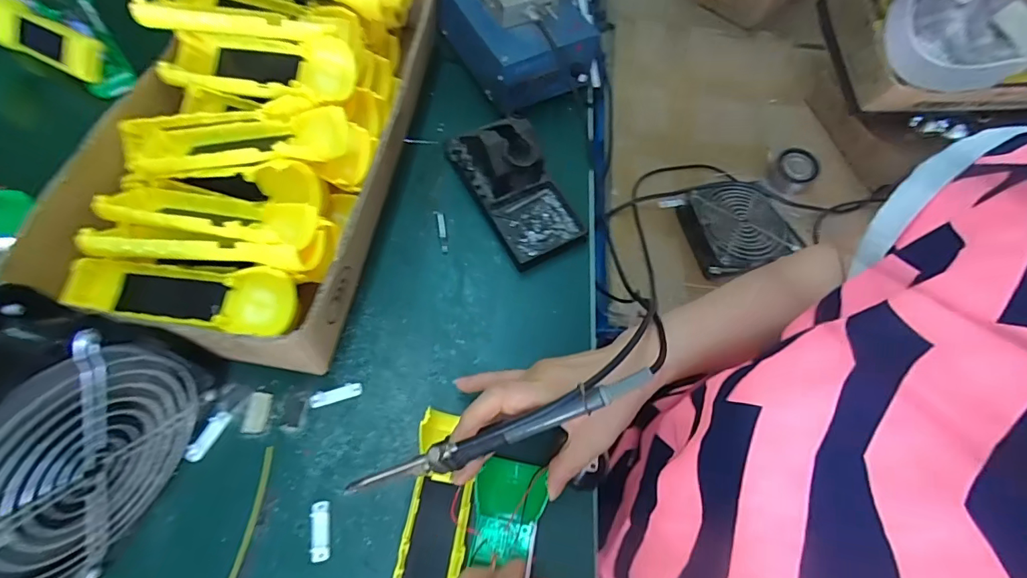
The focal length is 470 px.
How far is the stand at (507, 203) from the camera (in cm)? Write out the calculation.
Edge pixels: (480, 126), (549, 258)
Real size ≈ 13.5 cm
Size in pixels = √((549 - 480)² + (258 - 126)²) = 149 px
Depth = focal length × real size / size in pixels = 470 × 13.5 / 149 = 42.6 cm
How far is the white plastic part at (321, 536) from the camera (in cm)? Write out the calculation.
Edge pixels: (320, 500), (319, 563)
Real size ≈ 4.4 cm
Size in pixels = √((320 - 319)² + (563 - 500)²) = 63 px
Depth = focal length × real size / size in pixels = 470 × 4.4 / 63 = 32.8 cm
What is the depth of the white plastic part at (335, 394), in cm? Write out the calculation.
Edge pixels: (308, 402), (362, 387)
Real size ≈ 4.4 cm
Size in pixels = √((362 - 308)² + (402 - 387)²) = 56 px
Depth = focal length × real size / size in pixels = 470 × 4.4 / 56 = 36.9 cm
